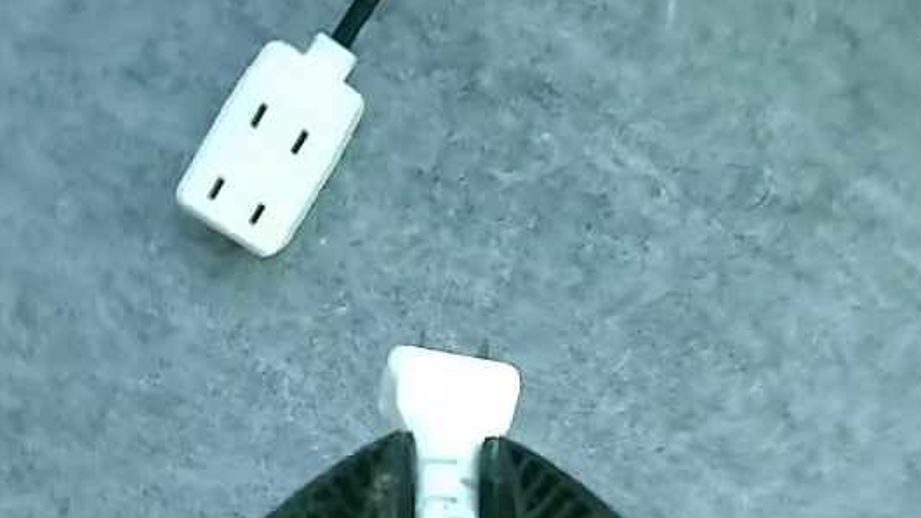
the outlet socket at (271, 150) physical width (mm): 31
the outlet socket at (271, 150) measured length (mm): 58
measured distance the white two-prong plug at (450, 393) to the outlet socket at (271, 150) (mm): 102
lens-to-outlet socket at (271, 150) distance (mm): 206
